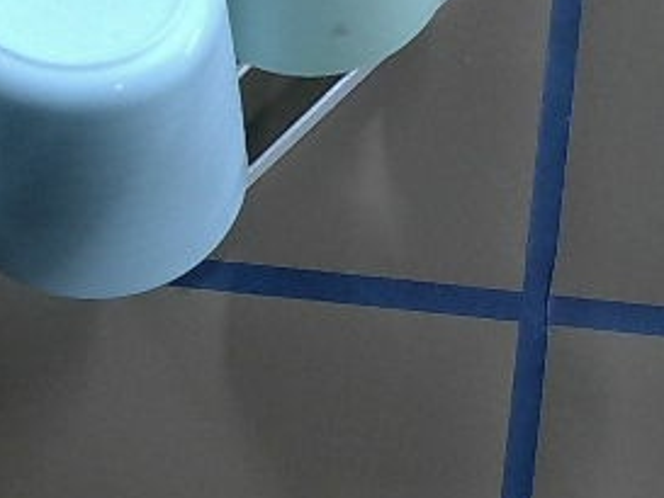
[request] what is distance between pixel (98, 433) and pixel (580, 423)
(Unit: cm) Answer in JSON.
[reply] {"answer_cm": 15.3}
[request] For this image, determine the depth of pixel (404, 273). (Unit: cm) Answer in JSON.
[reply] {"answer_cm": 36.1}
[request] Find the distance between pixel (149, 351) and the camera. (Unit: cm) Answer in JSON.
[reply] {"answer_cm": 37.0}
